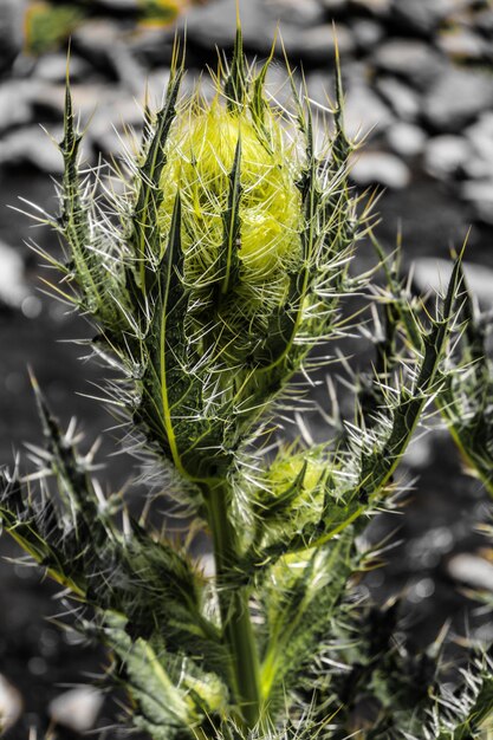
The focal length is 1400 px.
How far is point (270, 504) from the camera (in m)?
0.451
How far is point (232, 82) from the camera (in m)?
0.426
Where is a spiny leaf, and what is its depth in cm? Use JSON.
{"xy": [151, 185], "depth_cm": 38.9}
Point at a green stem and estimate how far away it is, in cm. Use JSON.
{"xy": [235, 609], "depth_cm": 47.2}
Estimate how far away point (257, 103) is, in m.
0.419
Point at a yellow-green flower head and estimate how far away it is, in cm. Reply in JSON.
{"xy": [212, 190], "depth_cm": 41.3}
